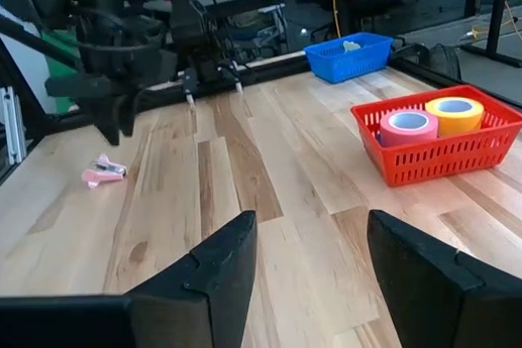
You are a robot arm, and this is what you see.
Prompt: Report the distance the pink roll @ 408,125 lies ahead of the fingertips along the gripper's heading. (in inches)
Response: roughly 10.2in

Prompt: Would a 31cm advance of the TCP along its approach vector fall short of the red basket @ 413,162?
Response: nope

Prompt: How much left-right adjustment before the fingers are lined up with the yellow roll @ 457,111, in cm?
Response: right: 18.5cm

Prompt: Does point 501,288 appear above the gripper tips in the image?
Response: nope

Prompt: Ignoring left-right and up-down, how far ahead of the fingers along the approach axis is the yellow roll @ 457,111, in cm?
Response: roughly 27.1cm

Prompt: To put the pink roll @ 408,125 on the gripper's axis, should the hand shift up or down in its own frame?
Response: down

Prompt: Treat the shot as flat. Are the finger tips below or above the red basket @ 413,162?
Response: below

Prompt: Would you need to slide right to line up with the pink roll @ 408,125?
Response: yep

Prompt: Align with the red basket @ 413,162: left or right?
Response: right

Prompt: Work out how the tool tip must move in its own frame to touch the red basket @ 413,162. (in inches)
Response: right: 4.8in, down: 2.3in and forward: 8.7in

